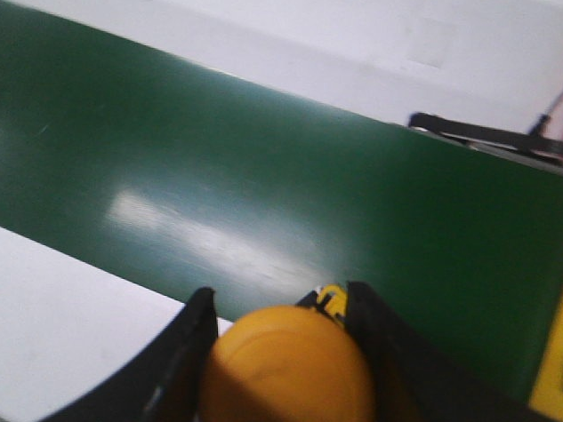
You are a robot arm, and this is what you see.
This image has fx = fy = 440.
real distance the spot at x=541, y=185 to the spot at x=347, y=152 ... 11.1 cm
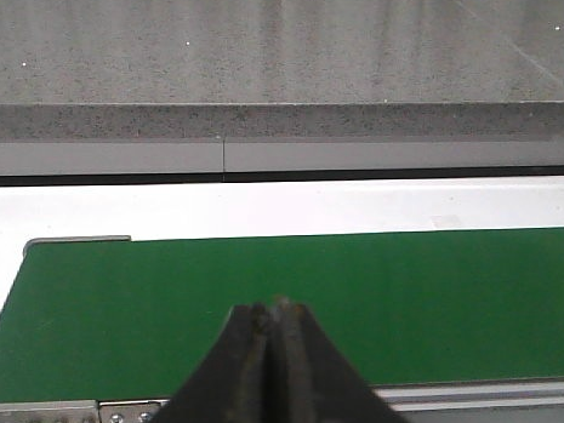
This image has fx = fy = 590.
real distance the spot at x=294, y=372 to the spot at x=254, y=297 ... 32.5 cm
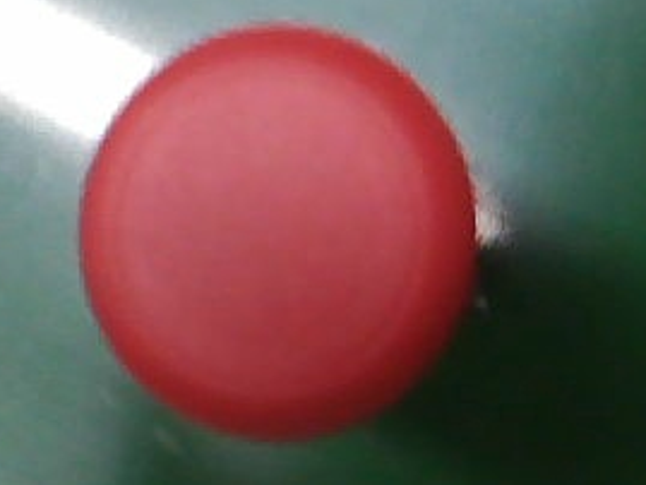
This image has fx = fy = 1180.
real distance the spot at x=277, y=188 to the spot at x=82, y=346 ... 9.5 cm
